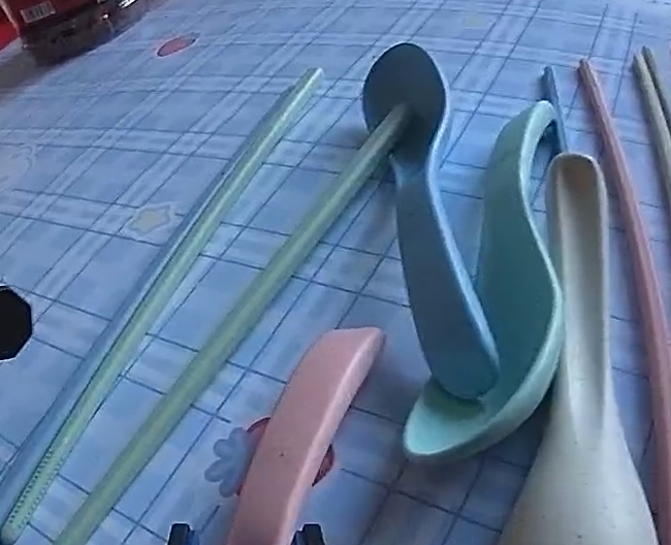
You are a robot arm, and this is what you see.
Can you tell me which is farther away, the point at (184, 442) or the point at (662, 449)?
the point at (184, 442)

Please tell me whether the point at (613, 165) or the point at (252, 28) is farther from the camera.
the point at (252, 28)

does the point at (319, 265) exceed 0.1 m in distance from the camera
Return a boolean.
true

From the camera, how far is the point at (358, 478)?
approx. 0.139 m

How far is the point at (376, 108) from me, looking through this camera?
approx. 0.236 m

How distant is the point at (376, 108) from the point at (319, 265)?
approx. 0.077 m

